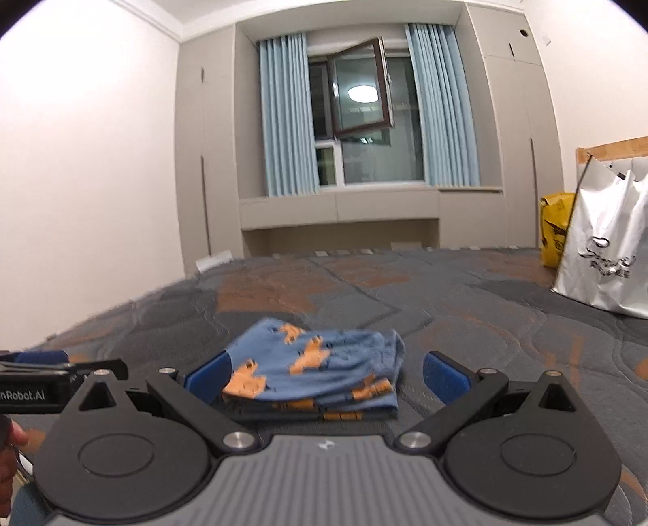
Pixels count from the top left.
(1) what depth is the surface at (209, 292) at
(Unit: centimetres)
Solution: approximately 86.5 cm
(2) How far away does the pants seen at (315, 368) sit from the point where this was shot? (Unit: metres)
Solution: approximately 0.326 m
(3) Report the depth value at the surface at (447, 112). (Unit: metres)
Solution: approximately 2.009 m
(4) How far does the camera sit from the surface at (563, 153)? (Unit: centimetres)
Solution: approximately 150.3 cm
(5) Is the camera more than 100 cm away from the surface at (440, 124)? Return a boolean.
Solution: true
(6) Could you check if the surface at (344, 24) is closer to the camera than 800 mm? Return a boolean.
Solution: false
